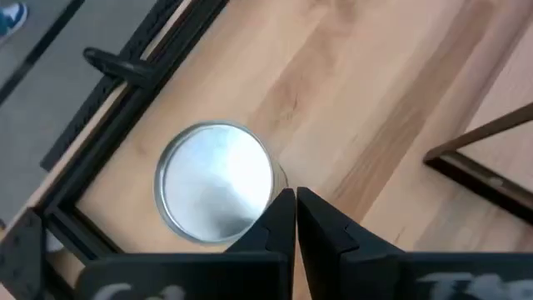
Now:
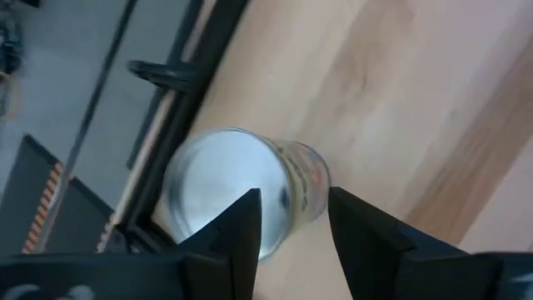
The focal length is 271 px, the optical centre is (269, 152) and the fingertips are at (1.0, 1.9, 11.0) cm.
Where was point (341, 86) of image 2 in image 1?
[277, 105]
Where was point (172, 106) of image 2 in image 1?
[124, 96]
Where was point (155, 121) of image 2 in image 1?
[102, 108]
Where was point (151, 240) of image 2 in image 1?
[72, 225]
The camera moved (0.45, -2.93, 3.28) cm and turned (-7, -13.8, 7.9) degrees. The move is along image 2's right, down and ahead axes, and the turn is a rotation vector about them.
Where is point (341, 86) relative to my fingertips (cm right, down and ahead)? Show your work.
In image 1: (277, 105)
Lens distortion: small
Without the rotation = (277, 105) rotated by (7, 13.8, -7.9) degrees = (336, 62)
Parallax in y = 62 - 86 = -24 px
Pixels from centre = 62 - 152 = -90 px
Depth = (focal length * move down - pixels from centre * move ahead) / parallax = (271 * (-2.93) - (-90) * 3.28) / (-24) = (-794.03 - (-295.2)) / (-24) = -498.83 / (-24) = 20.8 cm
Right of the camera = (x - centre x) * depth / focal length = (341 - 269) * 20.8 / 271 = 5.5 cm
Down from the camera = (y - centre y) * depth / focal length = (86 - 152) * 20.8 / 271 = -5.1 cm
From the fingertips = (right, down, depth) - fingertips = (5.5, -5.1, 20.8) - (1.0, 1.9, 11.0) = (4.5, -7.0, 9.8) cm
Would closing now pinch that exact spot? no
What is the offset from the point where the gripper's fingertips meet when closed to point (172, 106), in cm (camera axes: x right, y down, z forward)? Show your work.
In image 1: (124, 96)
Lens distortion: small
Without the rotation = (124, 96) rotated by (7, 13.8, -7.9) degrees = (189, 83)
Parallax in y = 83 - 106 = -23 px
Pixels from centre = 83 - 152 = -69 px
Depth = (focal length * move down - pixels from centre * move ahead) / parallax = (271 * (-2.93) - (-69) * 3.28) / (-23) = (-794.03 - (-226.32)) / (-23) = -567.71 / (-23) = 24.7 cm
Right of the camera = (x - centre x) * depth / focal length = (172 - 269) * 24.7 / 271 = -8.8 cm
Down from the camera = (y - centre y) * depth / focal length = (106 - 152) * 24.7 / 271 = -4.2 cm
From the fingertips = (right, down, depth) - fingertips = (-8.8, -4.2, 24.7) - (1.0, 1.9, 11.0) = (-9.8, -6.1, 13.7) cm
Would closing now pinch that exact spot? no
